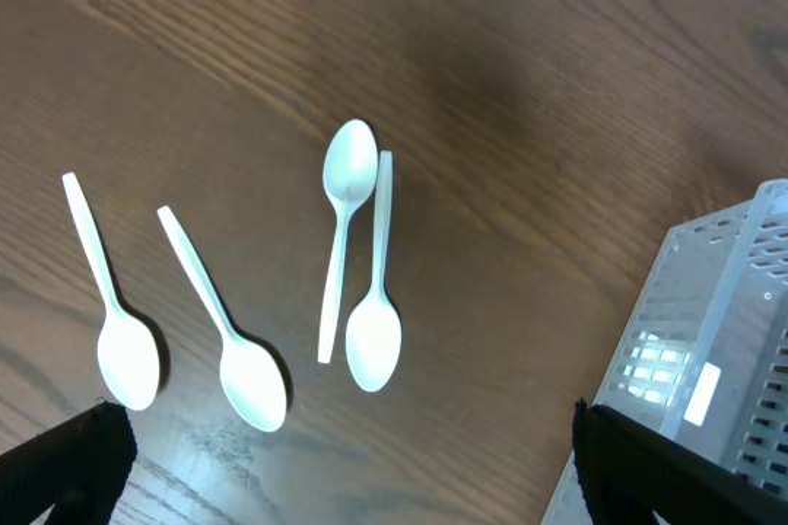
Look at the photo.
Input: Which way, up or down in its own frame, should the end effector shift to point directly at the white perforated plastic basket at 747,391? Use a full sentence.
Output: To aim directly at the white perforated plastic basket at 747,391, the end effector must shift, in its own frame, down.
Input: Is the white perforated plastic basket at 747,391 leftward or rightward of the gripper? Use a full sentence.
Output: The white perforated plastic basket at 747,391 lies to the gripper's right.
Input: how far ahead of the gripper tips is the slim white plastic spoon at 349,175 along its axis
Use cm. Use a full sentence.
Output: Ignoring sideways offset, the slim white plastic spoon at 349,175 is ahead of the fingertips along the tool axis by 25.2 cm.
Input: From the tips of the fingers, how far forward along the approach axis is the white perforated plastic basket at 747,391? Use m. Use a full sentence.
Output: Along the tool axis, the white perforated plastic basket at 747,391 sits beyond the tool tip by 0.198 m.
